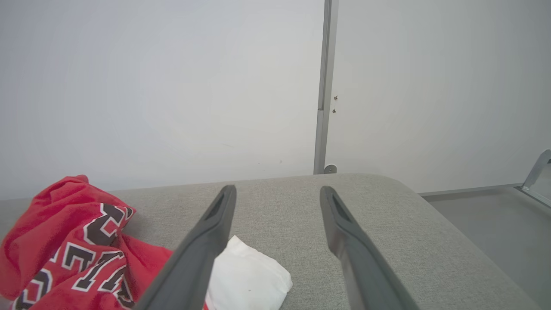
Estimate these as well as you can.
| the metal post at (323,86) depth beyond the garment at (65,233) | 36.2 centimeters |
